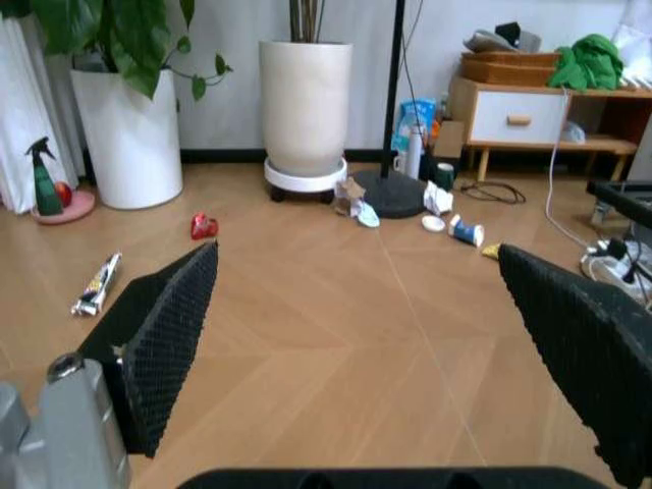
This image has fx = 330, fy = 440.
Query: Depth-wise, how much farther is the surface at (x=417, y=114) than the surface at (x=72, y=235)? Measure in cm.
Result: 62 centimeters
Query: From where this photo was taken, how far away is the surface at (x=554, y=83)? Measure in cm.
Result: 167 centimeters
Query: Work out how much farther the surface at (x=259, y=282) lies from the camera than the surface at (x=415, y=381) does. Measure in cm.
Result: 27 centimeters
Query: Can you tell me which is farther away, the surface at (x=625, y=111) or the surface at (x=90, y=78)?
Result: the surface at (x=625, y=111)
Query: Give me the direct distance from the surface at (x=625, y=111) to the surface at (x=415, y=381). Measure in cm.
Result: 203 centimeters
